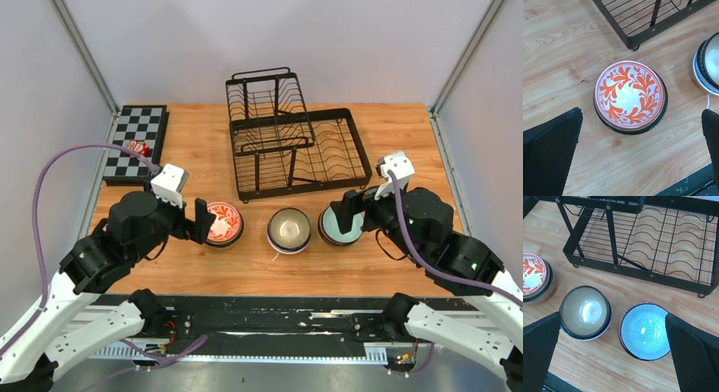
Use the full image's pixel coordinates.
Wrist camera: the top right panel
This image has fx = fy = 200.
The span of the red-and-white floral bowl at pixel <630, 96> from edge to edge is 126 mm.
